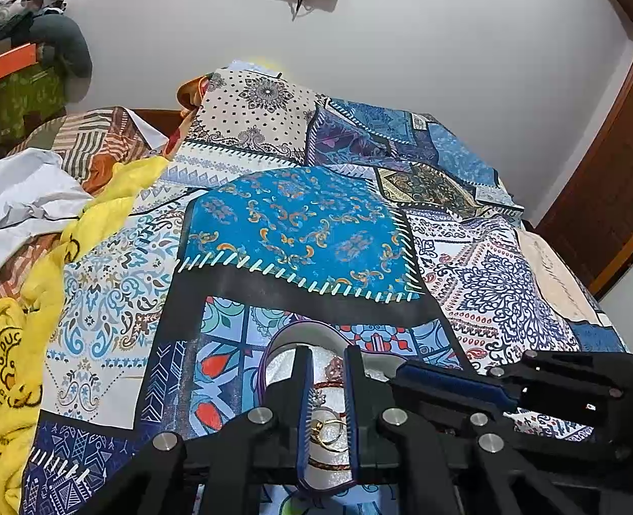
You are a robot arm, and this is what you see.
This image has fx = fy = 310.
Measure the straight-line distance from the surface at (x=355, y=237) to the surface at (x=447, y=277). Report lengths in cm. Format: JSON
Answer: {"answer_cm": 10}
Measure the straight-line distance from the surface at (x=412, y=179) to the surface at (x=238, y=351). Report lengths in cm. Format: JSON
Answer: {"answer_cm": 42}
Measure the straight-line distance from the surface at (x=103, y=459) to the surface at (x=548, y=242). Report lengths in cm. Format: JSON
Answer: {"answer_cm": 248}
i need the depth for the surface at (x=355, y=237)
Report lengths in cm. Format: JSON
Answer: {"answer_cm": 30}
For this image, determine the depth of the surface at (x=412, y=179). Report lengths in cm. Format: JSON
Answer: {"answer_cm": 50}
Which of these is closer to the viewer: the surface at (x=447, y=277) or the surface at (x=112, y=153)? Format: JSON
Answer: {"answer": "surface at (x=447, y=277)"}
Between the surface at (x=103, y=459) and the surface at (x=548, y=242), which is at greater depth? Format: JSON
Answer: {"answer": "surface at (x=548, y=242)"}
